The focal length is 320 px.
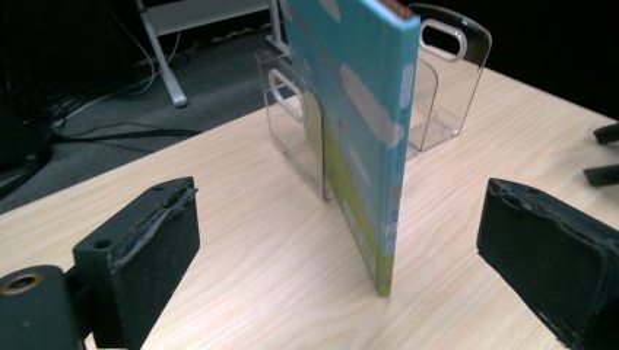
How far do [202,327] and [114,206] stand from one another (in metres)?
0.209

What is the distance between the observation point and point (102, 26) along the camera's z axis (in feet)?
4.987

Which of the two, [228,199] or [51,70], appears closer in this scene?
[228,199]

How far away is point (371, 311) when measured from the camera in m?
0.295

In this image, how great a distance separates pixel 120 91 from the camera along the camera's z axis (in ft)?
6.195

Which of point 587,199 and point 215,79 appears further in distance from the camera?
point 215,79

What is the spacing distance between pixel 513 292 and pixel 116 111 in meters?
1.965

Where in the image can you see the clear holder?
(446, 80)

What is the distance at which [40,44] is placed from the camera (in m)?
1.593

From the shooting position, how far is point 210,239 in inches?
14.04

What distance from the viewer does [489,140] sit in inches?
17.63

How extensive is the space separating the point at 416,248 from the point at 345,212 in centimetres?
8.5

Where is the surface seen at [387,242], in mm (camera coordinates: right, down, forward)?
(56, 48, 226)

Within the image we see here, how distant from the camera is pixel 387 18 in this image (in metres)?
0.118

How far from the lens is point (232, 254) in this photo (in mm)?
343

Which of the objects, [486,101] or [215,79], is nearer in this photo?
[486,101]

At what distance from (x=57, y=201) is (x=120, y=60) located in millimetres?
1543

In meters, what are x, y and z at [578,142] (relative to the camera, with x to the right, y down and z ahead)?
(0.372, -0.045, 0.434)
